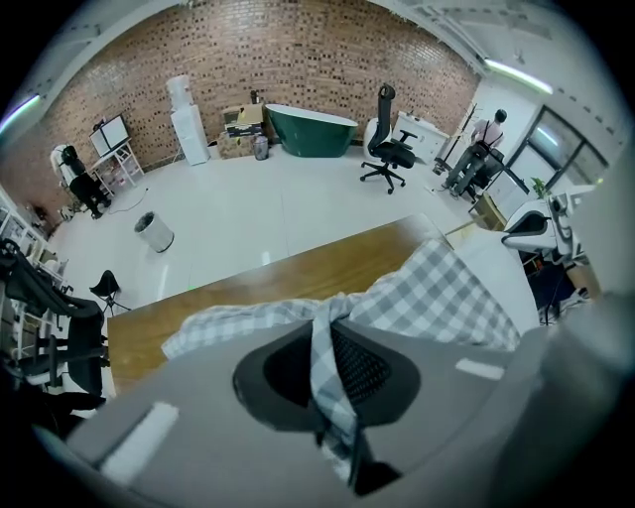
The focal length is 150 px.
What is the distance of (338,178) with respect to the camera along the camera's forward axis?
1912 millimetres

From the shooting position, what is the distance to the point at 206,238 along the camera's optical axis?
120.4 cm

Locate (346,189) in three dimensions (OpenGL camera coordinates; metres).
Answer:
(0.293, 0.769, -1.800)

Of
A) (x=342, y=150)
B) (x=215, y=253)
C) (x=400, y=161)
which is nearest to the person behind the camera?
(x=215, y=253)

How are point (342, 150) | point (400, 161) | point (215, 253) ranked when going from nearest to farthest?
point (215, 253) < point (400, 161) < point (342, 150)

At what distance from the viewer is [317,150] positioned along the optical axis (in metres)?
2.06

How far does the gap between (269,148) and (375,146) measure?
1713 mm

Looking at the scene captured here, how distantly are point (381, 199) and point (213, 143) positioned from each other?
2725 millimetres

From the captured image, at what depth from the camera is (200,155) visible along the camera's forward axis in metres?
1.73

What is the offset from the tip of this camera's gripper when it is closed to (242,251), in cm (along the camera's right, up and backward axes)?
(-68.1, 4.6, -106.9)

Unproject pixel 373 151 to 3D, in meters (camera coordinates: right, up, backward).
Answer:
(0.651, 1.289, -1.706)

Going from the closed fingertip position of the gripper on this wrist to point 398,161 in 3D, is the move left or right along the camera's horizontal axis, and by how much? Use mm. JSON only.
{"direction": "right", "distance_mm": 940}

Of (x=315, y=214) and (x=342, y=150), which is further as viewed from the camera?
(x=342, y=150)

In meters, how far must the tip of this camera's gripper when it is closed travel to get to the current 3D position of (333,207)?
1.56

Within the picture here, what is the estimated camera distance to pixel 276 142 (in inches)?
89.77

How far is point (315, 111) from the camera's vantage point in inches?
80.25

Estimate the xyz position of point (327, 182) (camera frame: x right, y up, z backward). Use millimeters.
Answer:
(60, 874, -1831)

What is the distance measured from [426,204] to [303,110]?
245.0 cm

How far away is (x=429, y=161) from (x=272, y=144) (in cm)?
350.6

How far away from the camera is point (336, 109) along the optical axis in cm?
208.1

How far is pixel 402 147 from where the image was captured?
1.65 metres

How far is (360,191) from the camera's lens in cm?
181.0

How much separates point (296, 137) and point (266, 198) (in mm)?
1115

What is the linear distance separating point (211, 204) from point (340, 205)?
1.44 meters

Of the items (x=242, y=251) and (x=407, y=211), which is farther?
(x=407, y=211)

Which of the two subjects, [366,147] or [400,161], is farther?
[366,147]
